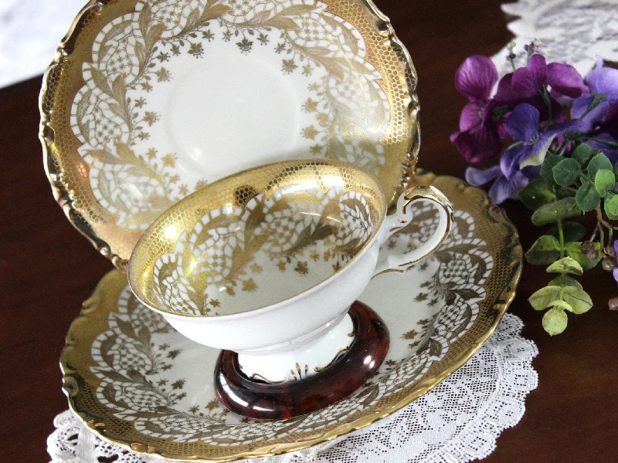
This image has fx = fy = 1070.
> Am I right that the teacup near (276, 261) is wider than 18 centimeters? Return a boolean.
False
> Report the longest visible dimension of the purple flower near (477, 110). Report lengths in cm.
4.5 centimeters.
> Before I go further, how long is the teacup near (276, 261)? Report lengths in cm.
13.1 centimeters.
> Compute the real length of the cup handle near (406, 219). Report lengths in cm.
4.1 centimeters.
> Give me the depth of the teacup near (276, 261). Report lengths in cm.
45.5 centimeters.
